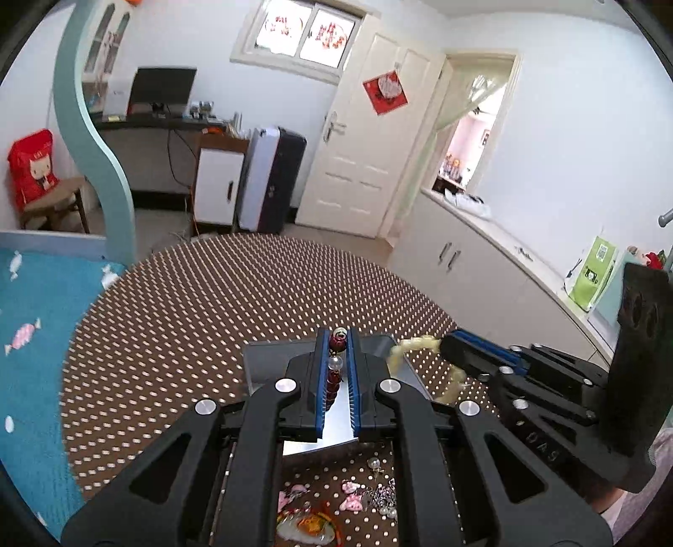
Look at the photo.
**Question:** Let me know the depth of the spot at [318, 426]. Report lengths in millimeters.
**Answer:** 67

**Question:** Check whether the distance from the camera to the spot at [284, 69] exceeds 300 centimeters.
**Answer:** no

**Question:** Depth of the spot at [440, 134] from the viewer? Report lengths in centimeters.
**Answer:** 209.9

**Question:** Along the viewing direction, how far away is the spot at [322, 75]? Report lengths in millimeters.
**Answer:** 1637

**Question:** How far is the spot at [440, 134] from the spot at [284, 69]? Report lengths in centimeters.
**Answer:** 153.8

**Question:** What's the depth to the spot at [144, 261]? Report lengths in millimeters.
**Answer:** 302

